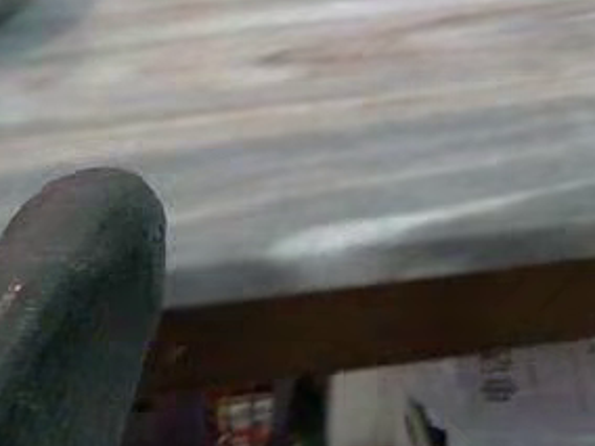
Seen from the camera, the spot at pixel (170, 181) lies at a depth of 276 millimeters.
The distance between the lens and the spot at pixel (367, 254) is 256 millimeters.
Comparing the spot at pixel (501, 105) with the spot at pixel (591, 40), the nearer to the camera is the spot at pixel (501, 105).
